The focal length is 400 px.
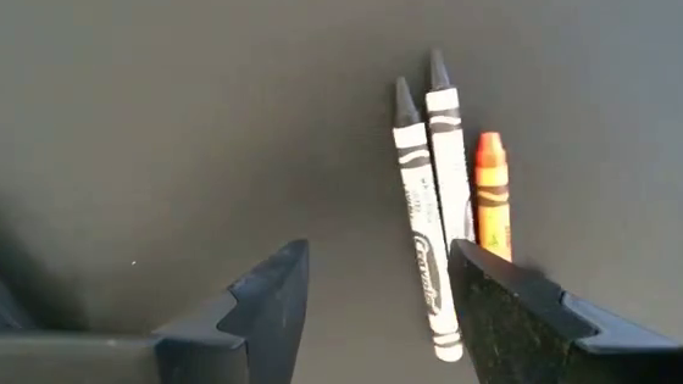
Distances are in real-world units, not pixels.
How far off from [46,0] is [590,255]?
7.26 inches

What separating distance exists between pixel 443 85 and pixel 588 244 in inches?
2.77

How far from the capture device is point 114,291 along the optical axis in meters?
0.138

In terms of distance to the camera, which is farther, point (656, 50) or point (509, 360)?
point (656, 50)

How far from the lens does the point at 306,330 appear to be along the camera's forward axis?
0.140 meters

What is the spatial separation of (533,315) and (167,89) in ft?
0.367

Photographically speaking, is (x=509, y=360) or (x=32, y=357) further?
(x=509, y=360)

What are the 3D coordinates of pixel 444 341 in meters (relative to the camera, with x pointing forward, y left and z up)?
(0.131, -0.034, -0.050)

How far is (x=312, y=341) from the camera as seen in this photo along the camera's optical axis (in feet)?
0.462

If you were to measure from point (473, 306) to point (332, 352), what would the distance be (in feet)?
0.235

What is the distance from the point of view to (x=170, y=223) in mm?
130

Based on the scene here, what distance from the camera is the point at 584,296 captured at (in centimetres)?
13.2

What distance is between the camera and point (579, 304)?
0.068m

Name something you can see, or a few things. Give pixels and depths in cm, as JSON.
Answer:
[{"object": "orange crayon", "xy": [492, 193], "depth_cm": 11.7}]

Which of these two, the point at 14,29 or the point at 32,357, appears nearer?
the point at 32,357

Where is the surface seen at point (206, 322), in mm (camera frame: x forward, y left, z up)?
(63, 22, -21)

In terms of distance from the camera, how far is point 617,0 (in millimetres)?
108

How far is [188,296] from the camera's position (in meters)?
0.137
